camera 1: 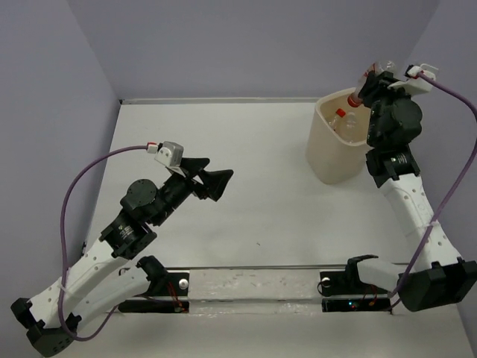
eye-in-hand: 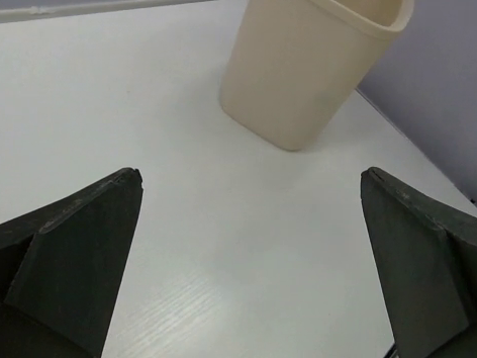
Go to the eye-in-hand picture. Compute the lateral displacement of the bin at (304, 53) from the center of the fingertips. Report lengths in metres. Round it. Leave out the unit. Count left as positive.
-0.06
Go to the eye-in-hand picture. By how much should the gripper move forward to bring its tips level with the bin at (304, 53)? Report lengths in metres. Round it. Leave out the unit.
0.32
